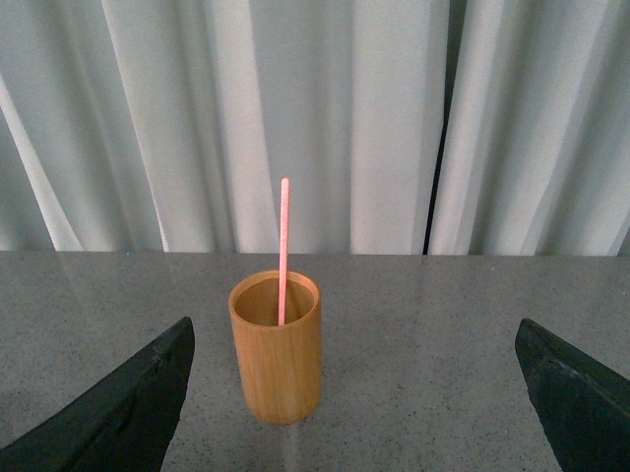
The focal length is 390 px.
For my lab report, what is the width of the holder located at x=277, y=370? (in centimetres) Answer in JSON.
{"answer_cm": 7.5}
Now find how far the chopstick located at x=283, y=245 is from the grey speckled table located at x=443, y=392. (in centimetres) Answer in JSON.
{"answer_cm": 23.1}
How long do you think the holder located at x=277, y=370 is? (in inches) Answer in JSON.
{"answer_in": 5.8}
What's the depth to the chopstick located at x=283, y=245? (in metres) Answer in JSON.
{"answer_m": 0.369}
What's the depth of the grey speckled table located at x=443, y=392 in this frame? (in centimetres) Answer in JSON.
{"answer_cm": 41.0}
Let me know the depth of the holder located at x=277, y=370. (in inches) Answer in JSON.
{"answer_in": 13.3}
